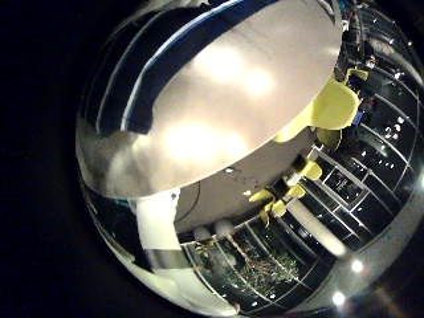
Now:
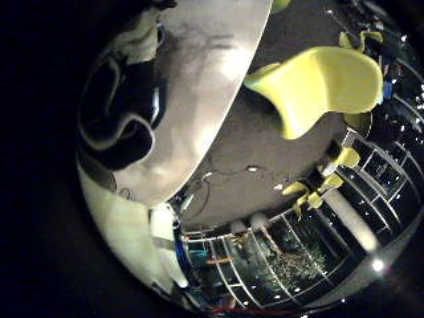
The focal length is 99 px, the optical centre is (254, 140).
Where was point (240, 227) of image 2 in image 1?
[204, 234]
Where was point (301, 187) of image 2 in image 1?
[267, 195]
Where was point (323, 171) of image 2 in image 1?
[288, 181]
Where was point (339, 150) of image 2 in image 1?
[304, 163]
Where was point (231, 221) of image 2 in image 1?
[194, 228]
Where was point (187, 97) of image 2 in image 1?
[313, 74]
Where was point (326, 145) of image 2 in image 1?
[293, 157]
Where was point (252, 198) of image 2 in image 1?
[220, 202]
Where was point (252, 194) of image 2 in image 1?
[221, 198]
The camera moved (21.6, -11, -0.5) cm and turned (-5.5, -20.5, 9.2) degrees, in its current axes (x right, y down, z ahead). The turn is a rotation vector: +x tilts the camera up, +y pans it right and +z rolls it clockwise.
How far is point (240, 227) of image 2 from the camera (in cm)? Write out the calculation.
In image 1: (204, 234)
Lens distortion: too large to triangulate
Depth by eye ≈ 202.5 cm
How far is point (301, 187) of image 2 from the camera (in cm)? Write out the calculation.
In image 1: (267, 195)
Lens distortion: too large to triangulate
Depth by eye ≈ 209.5 cm
